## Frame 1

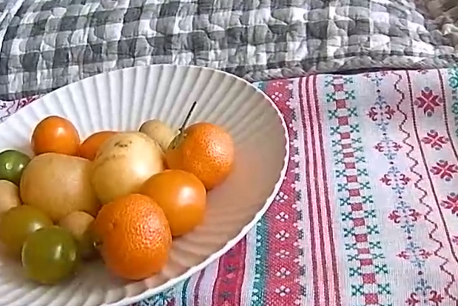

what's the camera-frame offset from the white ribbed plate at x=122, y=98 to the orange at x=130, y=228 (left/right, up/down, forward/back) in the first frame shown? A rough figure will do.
Right: 3 cm; down: 9 cm; back: 13 cm
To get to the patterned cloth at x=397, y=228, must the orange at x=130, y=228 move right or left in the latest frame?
Right
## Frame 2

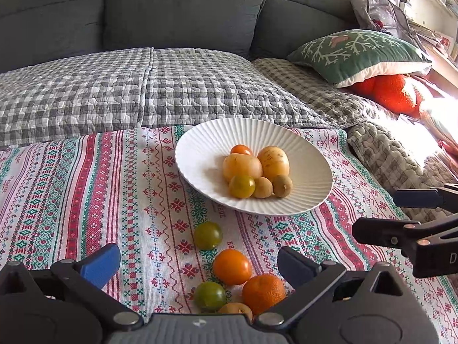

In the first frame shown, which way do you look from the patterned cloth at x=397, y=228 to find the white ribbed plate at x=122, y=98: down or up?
Up
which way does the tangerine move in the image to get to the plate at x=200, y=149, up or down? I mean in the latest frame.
Up
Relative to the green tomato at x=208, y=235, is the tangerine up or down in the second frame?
Down
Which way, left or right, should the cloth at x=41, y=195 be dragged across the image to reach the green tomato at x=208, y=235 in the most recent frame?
Right
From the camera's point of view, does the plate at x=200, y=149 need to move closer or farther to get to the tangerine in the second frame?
Closer
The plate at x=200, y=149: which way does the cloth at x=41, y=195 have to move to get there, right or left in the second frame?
Right
